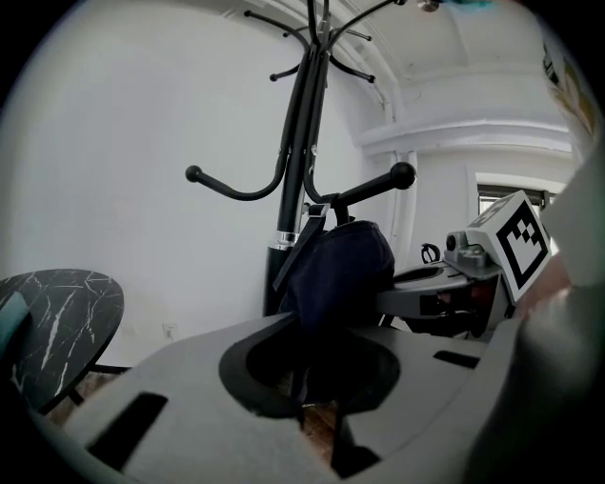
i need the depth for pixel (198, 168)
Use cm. approximately 14.1 centimeters
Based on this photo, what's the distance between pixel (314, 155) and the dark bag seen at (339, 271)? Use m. approximately 0.148 meters
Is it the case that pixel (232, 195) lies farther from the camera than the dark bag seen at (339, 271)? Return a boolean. true
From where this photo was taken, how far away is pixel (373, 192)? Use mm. approximately 109 millimeters
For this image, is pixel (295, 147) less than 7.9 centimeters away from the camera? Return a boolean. false
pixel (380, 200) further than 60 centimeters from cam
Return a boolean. true
